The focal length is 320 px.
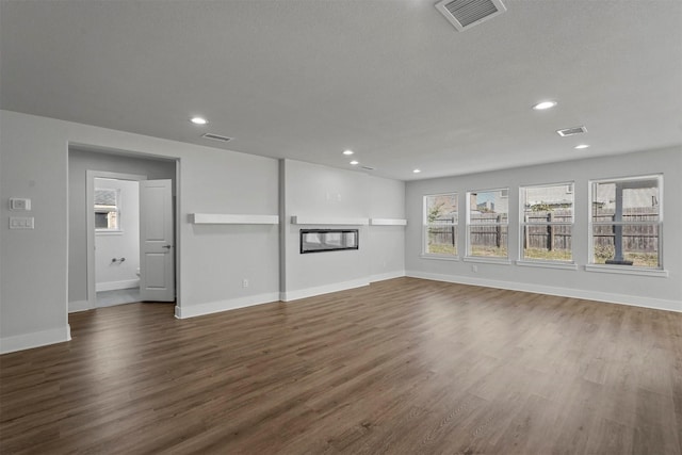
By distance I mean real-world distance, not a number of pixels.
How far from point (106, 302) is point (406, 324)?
5137mm

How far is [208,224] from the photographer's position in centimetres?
485

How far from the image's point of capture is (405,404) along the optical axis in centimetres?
233

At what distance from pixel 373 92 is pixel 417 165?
3655 millimetres

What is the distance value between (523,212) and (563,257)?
3.64 ft

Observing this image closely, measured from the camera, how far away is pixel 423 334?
386 cm

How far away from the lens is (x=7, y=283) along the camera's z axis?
3.34 m

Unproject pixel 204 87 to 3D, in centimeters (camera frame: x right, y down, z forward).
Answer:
(-119, -122, 280)

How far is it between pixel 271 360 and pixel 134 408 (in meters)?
1.14

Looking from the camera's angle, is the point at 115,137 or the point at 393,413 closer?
the point at 393,413

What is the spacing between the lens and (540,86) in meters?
2.76

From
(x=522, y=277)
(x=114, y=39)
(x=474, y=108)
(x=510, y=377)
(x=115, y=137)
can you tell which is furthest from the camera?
(x=522, y=277)

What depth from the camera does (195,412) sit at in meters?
2.23

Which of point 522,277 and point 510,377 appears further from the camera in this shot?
point 522,277

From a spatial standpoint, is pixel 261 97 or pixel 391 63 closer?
pixel 391 63

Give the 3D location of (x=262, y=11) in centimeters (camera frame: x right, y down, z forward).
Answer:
(-44, -122, 181)

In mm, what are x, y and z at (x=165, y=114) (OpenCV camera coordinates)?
(-1888, -1216, 3463)

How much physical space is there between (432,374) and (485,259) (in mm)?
4927

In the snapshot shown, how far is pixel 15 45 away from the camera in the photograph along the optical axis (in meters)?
2.13

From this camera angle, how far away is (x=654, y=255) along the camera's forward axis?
5.25 m

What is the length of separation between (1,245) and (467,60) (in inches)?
187

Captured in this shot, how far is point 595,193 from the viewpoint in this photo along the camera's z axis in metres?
5.79

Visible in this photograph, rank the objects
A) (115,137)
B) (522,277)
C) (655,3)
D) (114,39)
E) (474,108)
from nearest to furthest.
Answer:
(655,3)
(114,39)
(474,108)
(115,137)
(522,277)
